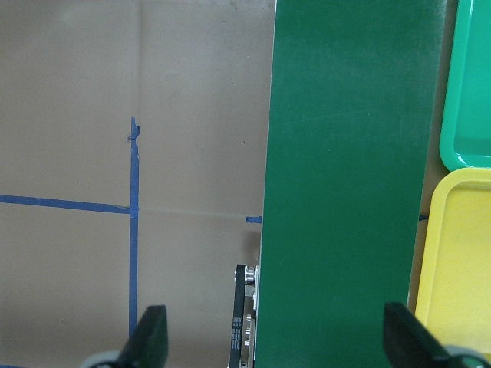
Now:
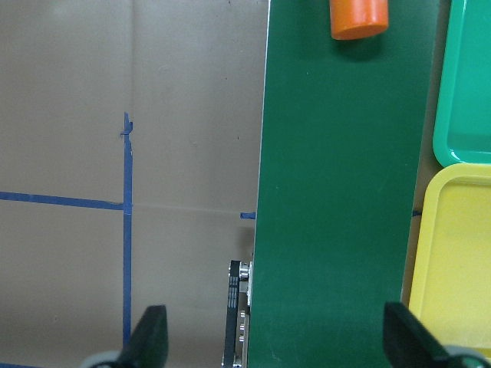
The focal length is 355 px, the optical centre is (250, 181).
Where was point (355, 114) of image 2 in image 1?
[361, 119]
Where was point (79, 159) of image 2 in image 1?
[86, 163]
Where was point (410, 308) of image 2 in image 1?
[416, 312]
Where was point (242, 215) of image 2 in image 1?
[248, 218]
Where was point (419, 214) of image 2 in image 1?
[425, 218]
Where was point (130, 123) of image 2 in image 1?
[137, 127]
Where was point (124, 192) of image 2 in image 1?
[131, 196]
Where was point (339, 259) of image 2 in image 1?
[345, 264]
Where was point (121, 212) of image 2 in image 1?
[128, 216]
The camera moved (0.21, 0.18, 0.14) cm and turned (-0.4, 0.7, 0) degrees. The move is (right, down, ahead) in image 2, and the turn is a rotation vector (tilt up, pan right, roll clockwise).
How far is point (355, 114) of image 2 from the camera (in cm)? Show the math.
In image 1: (361, 119)
Lens distortion: small
Corrected for the turn = (361, 119) rotated by (0.4, -0.7, 0) degrees = (356, 117)
Parallax in y = 117 - 114 = 3 px, too small to triangulate
Depth by eye: about 32.8 cm
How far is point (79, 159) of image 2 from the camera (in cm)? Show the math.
In image 1: (86, 163)
Lens distortion: small
Corrected for the turn = (86, 163) rotated by (0.4, -0.7, 0) degrees = (81, 160)
Parallax in x = 81 - 79 = 2 px, too small to triangulate
Depth by eye: about 42.6 cm
